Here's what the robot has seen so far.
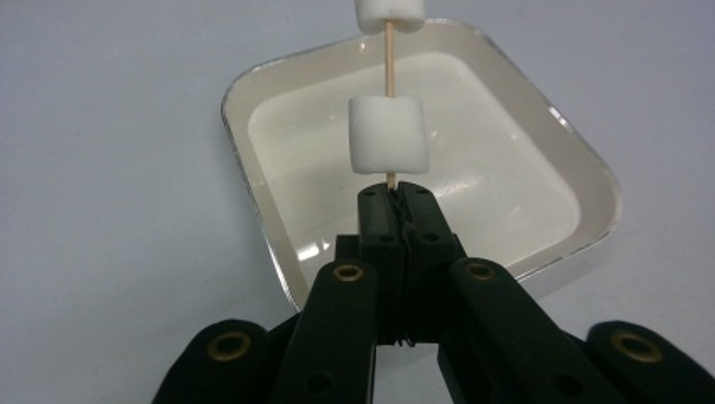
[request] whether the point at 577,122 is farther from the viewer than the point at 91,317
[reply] yes
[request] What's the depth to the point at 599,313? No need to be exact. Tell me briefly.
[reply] The depth of the point at 599,313 is 15 centimetres.
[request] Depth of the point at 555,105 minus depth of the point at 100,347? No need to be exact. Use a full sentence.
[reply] The range offset of the point at 555,105 beyond the point at 100,347 is 6 centimetres.
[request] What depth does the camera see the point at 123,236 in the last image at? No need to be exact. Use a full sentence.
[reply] The camera depth at the point at 123,236 in the last image is 16 centimetres.
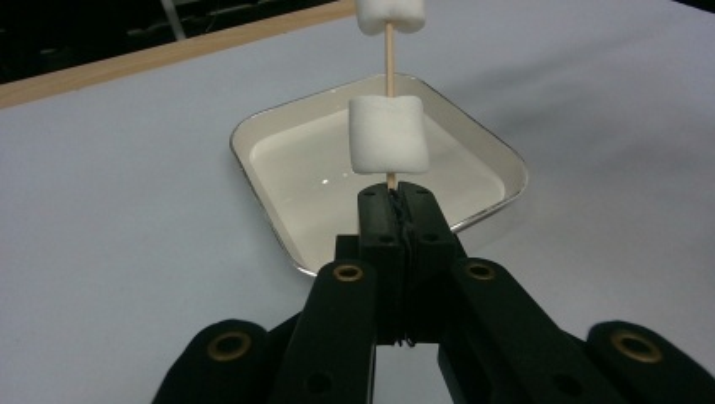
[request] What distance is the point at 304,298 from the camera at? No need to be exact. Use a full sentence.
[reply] Along the camera's viewing axis, the point at 304,298 is 18 centimetres out.
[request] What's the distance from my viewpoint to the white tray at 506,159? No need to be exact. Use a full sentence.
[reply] From the viewpoint of this photo, the white tray at 506,159 is 23 centimetres away.
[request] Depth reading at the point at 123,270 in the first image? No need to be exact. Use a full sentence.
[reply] The point at 123,270 in the first image sits 16 centimetres from the camera.
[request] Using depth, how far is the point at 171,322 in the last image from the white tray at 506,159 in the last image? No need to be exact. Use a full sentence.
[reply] The point at 171,322 in the last image and the white tray at 506,159 in the last image are 21 centimetres apart.
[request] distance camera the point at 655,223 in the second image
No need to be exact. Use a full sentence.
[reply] The distance between the camera and the point at 655,223 in the second image comes out to 21 centimetres.
